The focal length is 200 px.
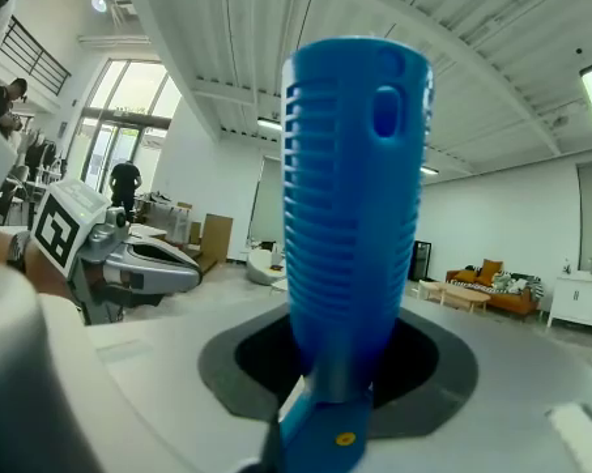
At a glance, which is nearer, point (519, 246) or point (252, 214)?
point (519, 246)

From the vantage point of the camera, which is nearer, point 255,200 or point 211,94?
point 211,94

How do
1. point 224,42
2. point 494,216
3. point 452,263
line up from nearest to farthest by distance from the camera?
point 224,42 < point 494,216 < point 452,263

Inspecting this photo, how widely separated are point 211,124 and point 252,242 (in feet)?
8.81

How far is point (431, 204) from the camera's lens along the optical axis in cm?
433.9

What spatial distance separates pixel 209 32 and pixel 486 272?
5541mm

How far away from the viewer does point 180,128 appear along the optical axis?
410.6cm

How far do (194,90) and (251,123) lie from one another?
4.701ft

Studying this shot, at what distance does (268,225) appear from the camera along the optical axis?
4.82 m

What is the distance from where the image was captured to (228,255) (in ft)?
15.10

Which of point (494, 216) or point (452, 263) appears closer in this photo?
point (494, 216)

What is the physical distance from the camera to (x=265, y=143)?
170.77 inches

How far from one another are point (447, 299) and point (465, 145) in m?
2.60

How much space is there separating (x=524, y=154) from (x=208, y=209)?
256.23 inches

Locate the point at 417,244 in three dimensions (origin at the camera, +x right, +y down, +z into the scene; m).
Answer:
(3.019, 0.320, 4.415)

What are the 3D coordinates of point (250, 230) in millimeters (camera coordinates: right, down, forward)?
(-1081, -124, 4783)

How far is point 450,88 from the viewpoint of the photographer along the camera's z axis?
1.32m

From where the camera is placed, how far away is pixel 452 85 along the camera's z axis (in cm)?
127.2

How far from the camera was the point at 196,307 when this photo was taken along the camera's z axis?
233.4cm

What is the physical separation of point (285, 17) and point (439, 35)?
1335 mm

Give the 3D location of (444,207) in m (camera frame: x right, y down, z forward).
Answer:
(3.614, -0.596, 3.922)

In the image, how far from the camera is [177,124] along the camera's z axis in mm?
4080

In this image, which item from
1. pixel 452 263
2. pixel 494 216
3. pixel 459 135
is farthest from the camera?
pixel 452 263
